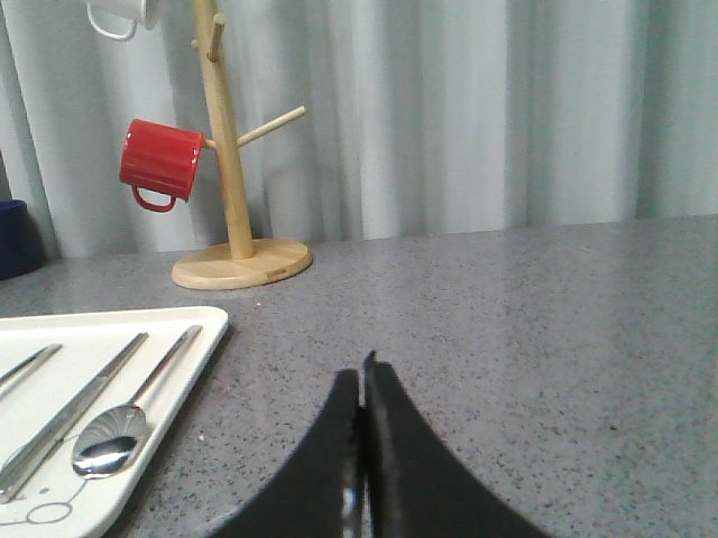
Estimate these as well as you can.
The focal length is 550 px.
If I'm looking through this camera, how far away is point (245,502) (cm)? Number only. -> 26.1
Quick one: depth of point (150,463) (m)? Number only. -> 0.296
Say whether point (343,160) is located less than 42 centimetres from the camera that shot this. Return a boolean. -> false
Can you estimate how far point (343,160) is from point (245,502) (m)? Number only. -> 0.474
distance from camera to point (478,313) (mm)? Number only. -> 449
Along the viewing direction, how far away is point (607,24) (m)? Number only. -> 0.612
